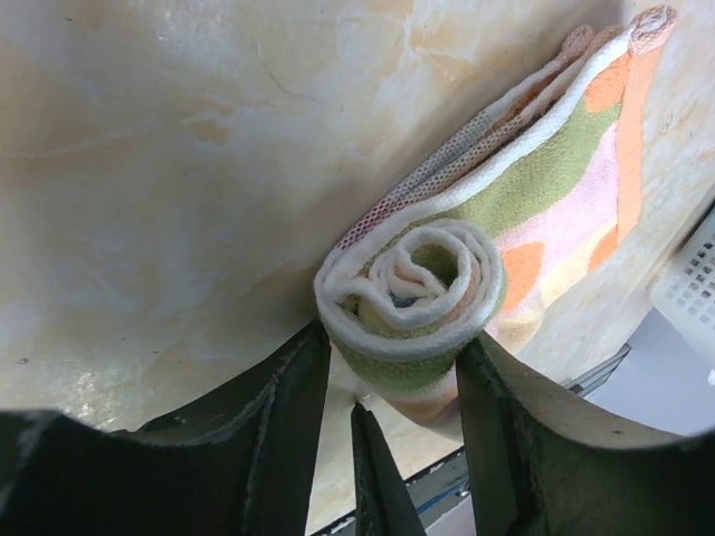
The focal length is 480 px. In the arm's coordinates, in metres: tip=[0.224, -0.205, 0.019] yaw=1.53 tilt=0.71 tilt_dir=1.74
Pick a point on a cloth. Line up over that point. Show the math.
Cloth: at (513, 211)
Where the gripper would land: (387, 330)
Offset right in the image ≈ 0.051 m
Offset up in the image ≈ 0.022 m
Image right, in the arm's axes = (cos(yaw), sin(yaw)) = (cos(1.53), sin(1.53)) = (0.041, 0.999)
Image up, in the arm's axes = (-sin(yaw), cos(yaw)) = (-0.999, 0.041)
Move = offset right · image right + offset up · image up = 0.051 · (0.041, 0.999) + 0.022 · (-0.999, 0.041) = (-0.020, 0.052) m
Goal = tip + move = (0.224, -0.205) + (-0.020, 0.052) = (0.204, -0.153) m
Distance to move = √((-0.020)² + 0.052²) = 0.056 m
Lined up before the move (within 0.02 m)? 0.056 ≥ 0.02, so no
